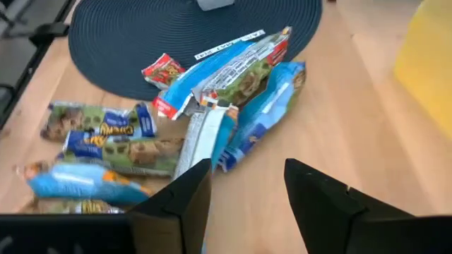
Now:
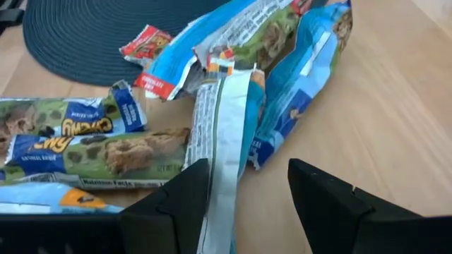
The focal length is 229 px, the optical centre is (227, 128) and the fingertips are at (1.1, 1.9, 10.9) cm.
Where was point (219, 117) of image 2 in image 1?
[200, 136]
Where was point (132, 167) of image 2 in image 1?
[145, 161]
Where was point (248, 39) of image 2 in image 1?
[230, 82]
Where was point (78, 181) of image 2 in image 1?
[109, 165]
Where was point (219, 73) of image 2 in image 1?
[207, 106]
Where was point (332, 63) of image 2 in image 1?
[288, 104]
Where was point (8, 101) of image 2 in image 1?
[64, 106]
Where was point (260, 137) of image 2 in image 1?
[229, 151]
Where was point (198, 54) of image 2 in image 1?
[194, 93]
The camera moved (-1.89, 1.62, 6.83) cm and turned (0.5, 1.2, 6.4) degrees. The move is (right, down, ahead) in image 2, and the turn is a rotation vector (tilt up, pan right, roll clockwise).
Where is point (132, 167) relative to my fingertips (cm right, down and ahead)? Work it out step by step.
Match in image 1: (145, 161)
Lens distortion: small, but the point shifts too little to triangulate reliably
Depth ≈ 12.3 cm
Right of the camera = (x − centre x) × depth / focal length = (132 − 227) × 12.3 / 229 = -5.1 cm
Down from the camera = (y − centre y) × depth / focal length = (167 − 128) × 12.3 / 229 = 2.1 cm
From the fingertips = (right, down, depth) − fingertips = (-5.1, 2.1, 12.3) − (1.1, 1.9, 10.9) = (-6.2, 0.2, 1.4) cm
If I closed now, would that point be between the fingertips? no
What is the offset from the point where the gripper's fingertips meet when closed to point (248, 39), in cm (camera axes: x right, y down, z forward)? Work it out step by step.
Match in image 1: (230, 82)
Lens distortion: small
Corrected for the turn = (230, 82) rotated by (-0.5, -1.2, -6.4) degrees = (220, 84)
Parallax in y = 84 − 39 = 45 px
Pixels from centre = 84 − 128 = -44 px
Depth = (focal length × move down − pixels from centre × move ahead) / parallax = (229 × 1.62 − (-44) × 6.83) / 45 = (370.98 − (-300.52)) / 45 = 671.5 / 45 = 14.9 cm
Right of the camera = (x − centre x) × depth / focal length = (248 − 227) × 14.9 / 229 = 1.4 cm
Down from the camera = (y − centre y) × depth / focal length = (39 − 128) × 14.9 / 229 = -5.8 cm
From the fingertips = (right, down, depth) − fingertips = (1.4, -5.8, 14.9) − (1.1, 1.9, 10.9) = (0.3, -7.7, 4.0) cm
If I closed now, would that point be between the fingertips? no
